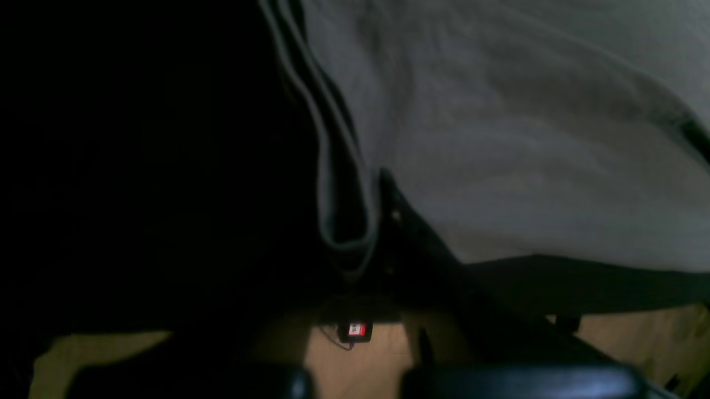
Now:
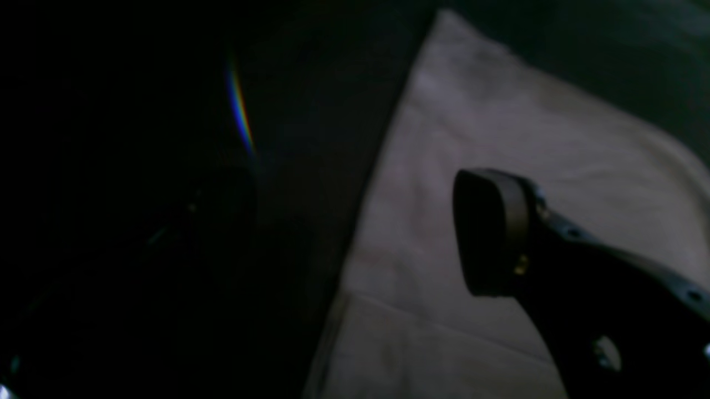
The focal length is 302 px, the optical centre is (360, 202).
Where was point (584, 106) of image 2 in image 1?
out of view
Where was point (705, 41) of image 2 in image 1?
out of view
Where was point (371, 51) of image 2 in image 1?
out of view
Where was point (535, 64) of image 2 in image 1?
out of view
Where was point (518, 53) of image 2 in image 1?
out of view
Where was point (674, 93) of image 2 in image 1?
out of view
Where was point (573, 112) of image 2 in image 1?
out of view
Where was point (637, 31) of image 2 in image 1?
out of view
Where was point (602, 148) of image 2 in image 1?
out of view
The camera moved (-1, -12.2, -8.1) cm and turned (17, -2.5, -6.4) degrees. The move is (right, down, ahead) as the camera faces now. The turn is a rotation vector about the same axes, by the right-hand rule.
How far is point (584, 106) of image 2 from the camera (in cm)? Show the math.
Same point in image 1: out of view, so can't triangulate
Estimated depth ≈ 27.6 cm
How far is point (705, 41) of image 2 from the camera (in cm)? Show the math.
Same point in image 1: out of view, so can't triangulate
Estimated depth ≈ 32.0 cm
